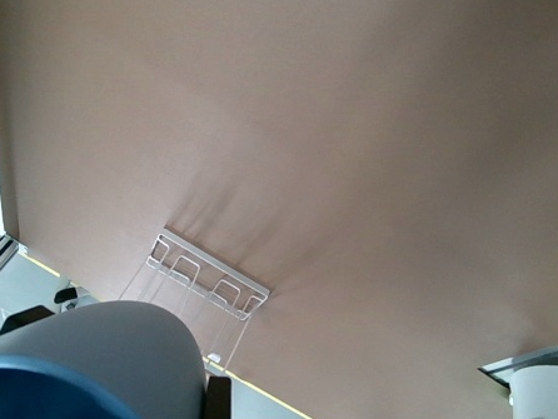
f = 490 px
[request] please estimate depth for the cup at column 85, row 365
Reply in plain English.
[reply] The camera's distance to the cup at column 85, row 365 comes out to 10.0cm.
[request] please estimate depth for the spot at column 136, row 309
Reply in plain English.
[reply] The camera's distance to the spot at column 136, row 309 comes out to 15.3cm.
[request] please estimate depth for the spot at column 46, row 145
Reply in plain English.
[reply] The camera's distance to the spot at column 46, row 145 comes out to 81.6cm.
[request] please estimate depth for the spot at column 303, row 209
Reply in plain English.
[reply] The camera's distance to the spot at column 303, row 209 comes out to 70.0cm.
[request] please estimate depth for the spot at column 83, row 238
Reply in plain English.
[reply] The camera's distance to the spot at column 83, row 238 comes out to 101.4cm.
[request] please estimate depth for the spot at column 542, row 398
Reply in plain English.
[reply] The camera's distance to the spot at column 542, row 398 comes out to 70.7cm.
[request] How far does the camera sit from the spot at column 123, row 210? Reply in plain English.
[reply] The distance from the camera to the spot at column 123, row 210 is 87.9cm.
[request] What depth does the camera see the spot at column 352, row 323 at? Reply in plain English.
[reply] The depth of the spot at column 352, row 323 is 87.0cm.
